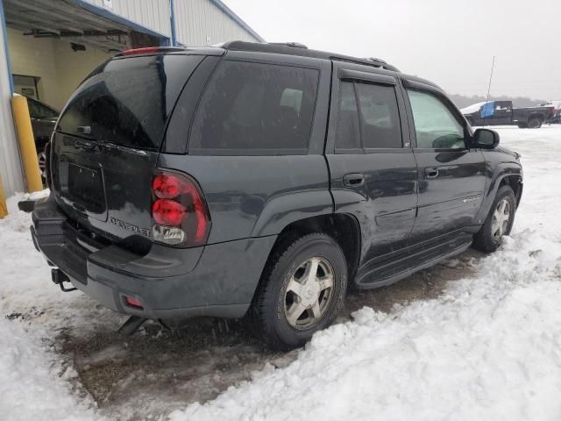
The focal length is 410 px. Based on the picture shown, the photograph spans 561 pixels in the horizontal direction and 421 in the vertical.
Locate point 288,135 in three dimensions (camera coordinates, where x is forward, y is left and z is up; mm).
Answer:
(2479, -50, 450)

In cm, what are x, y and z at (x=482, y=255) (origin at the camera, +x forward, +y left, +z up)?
(454, -222, -50)

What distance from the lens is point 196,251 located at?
82.0 inches

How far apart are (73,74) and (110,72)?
612 inches

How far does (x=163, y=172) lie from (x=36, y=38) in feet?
51.4

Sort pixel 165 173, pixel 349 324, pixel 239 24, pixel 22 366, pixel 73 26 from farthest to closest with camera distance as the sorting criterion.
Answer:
pixel 239 24
pixel 73 26
pixel 349 324
pixel 22 366
pixel 165 173

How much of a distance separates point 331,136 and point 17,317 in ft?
8.52

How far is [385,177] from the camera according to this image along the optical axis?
2953 millimetres

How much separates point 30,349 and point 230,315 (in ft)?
4.40

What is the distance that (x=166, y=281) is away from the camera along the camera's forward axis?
2035 millimetres

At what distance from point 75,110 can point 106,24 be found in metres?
9.99

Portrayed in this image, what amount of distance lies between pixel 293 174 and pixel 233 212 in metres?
0.46

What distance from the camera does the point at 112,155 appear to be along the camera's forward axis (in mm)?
2209

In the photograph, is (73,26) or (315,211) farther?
(73,26)

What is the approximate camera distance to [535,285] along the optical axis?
3.39 metres

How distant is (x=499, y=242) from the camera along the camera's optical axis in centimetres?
460

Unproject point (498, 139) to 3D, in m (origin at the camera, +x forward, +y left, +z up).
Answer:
(3.80, -2.00, 0.65)

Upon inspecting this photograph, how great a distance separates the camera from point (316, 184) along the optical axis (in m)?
2.51

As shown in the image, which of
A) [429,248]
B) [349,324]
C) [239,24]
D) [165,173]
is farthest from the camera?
[239,24]

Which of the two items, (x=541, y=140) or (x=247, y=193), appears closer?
(x=247, y=193)

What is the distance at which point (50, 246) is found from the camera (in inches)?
102

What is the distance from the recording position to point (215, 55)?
227 centimetres

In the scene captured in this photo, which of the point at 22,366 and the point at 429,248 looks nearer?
the point at 22,366
